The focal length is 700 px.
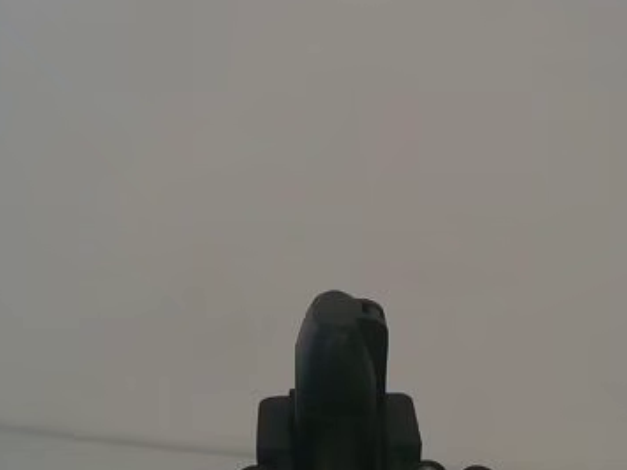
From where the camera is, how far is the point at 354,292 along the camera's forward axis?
0.523 meters

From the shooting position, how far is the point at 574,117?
1.514ft

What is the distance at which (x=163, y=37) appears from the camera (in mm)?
506

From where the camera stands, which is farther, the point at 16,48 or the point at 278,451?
the point at 16,48

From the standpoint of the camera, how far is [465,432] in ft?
1.757

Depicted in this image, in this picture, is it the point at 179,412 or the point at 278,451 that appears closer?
the point at 278,451

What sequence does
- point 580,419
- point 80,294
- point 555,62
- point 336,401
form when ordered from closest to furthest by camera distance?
1. point 336,401
2. point 555,62
3. point 580,419
4. point 80,294

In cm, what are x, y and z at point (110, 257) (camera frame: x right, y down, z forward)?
(-16.5, 1.9, 56.2)

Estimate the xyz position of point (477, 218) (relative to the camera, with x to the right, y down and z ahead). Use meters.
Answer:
(0.115, -0.011, 0.490)

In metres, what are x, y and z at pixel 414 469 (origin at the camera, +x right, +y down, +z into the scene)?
(0.022, 0.051, 0.148)

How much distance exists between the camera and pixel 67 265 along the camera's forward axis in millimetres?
574

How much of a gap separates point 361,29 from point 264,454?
0.376m

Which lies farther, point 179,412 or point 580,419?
point 179,412

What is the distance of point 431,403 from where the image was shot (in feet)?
1.756

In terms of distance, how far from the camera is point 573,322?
0.495m

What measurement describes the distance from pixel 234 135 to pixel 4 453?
0.336 metres

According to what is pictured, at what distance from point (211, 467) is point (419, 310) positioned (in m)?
0.209

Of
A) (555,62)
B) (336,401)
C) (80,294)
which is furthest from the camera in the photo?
(80,294)

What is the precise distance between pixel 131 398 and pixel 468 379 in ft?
0.953

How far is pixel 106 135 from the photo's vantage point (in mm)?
534

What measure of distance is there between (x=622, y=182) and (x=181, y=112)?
1.023 feet

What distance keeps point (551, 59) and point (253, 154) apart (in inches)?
8.35

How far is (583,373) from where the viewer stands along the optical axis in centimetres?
50.4
